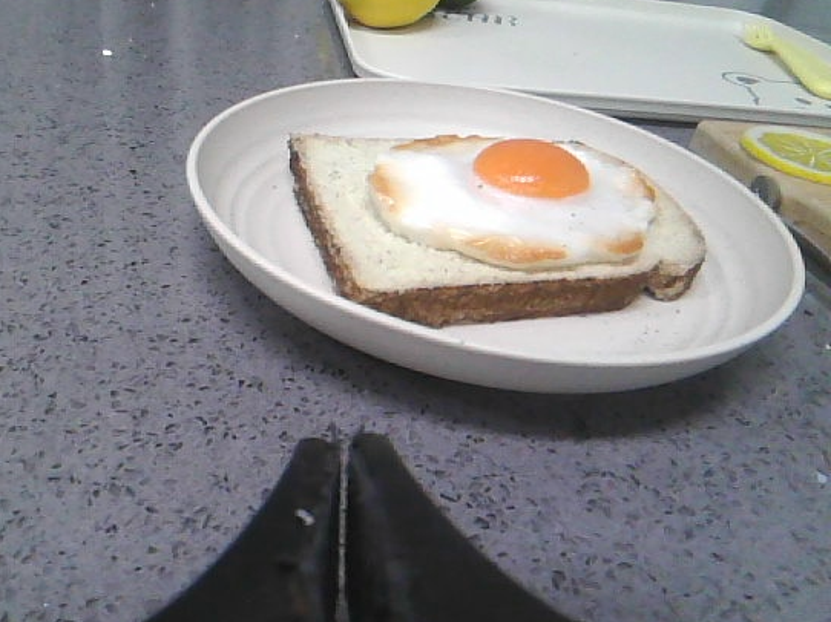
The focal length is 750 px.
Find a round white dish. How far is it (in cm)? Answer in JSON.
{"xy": [250, 207], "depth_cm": 27.0}
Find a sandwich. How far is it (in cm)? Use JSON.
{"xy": [494, 224], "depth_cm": 22.8}
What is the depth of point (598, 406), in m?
0.21
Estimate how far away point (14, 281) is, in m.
0.23
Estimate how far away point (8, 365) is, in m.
0.19
